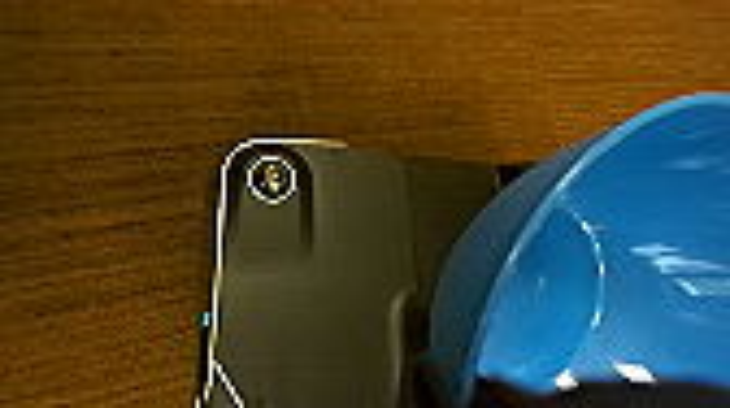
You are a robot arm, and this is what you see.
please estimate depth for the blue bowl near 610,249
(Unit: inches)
The depth is 7.0 in.
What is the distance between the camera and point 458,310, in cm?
About 13.4 cm.
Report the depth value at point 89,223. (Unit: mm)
I'd say 571 mm.
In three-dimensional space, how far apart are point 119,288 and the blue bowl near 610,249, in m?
About 0.534 m, straight-line.
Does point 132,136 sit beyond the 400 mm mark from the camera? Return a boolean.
True
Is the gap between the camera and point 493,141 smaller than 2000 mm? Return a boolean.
True
